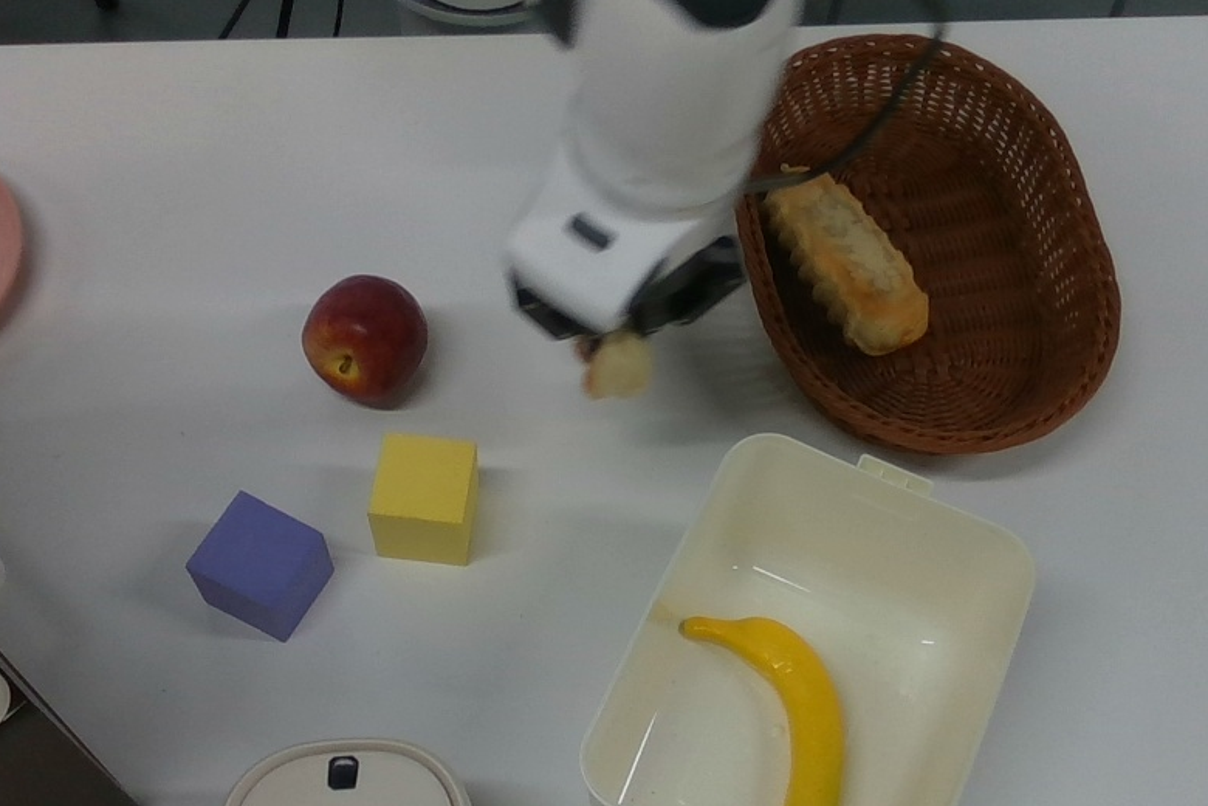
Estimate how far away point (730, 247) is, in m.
0.771
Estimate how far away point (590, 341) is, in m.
0.817
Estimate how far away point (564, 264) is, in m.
0.631
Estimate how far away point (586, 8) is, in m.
0.561
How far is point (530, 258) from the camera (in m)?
0.633
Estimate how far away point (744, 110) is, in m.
0.560
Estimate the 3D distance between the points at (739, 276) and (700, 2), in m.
0.266
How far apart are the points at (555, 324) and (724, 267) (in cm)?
10.0
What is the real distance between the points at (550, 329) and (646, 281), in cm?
15.6
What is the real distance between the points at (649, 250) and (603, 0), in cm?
12.4
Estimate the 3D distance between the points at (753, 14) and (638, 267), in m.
0.141
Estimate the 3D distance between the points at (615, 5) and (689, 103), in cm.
4.7
